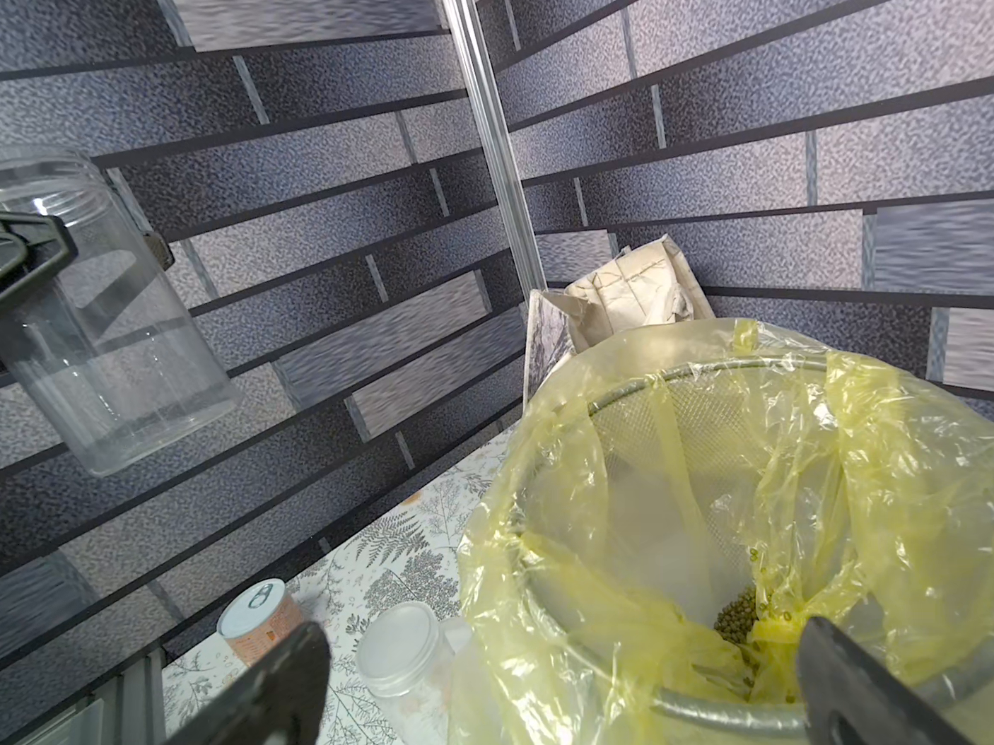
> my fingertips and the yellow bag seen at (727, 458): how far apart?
Approximately 0.290 m.
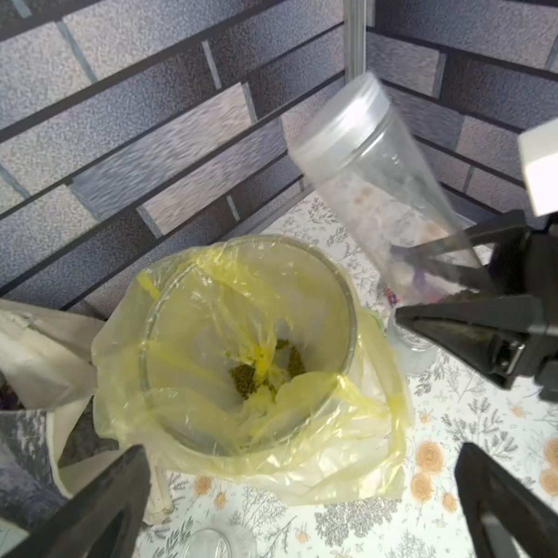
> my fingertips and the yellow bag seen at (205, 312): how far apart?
Approximately 0.335 m.
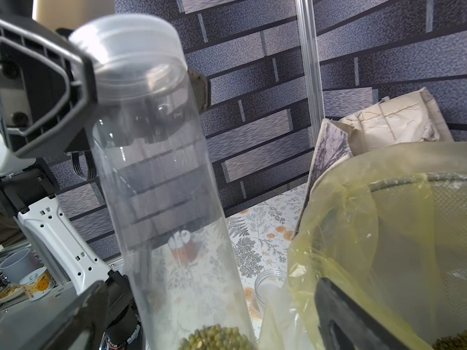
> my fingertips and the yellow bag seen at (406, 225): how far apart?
Approximately 0.271 m.
